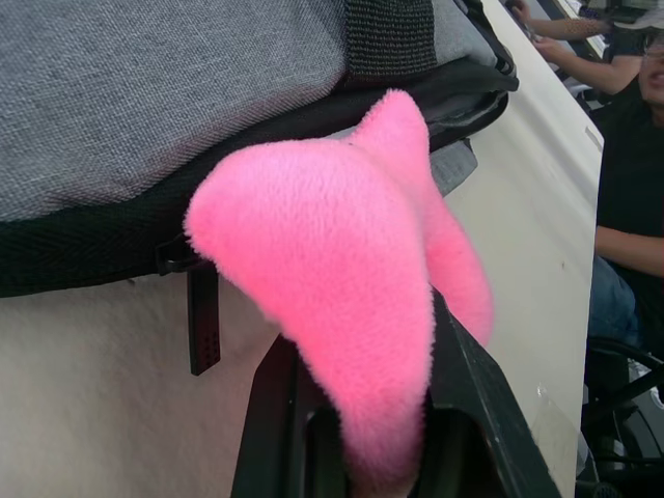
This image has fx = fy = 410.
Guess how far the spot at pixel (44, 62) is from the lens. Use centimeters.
8.2
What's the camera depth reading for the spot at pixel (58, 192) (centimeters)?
8.2
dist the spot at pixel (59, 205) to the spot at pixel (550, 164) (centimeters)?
41.1
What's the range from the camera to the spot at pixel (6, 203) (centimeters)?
7.7
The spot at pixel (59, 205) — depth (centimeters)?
8.3
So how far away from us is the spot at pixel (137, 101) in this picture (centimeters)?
9.0
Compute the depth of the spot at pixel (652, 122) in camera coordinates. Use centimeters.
92.0
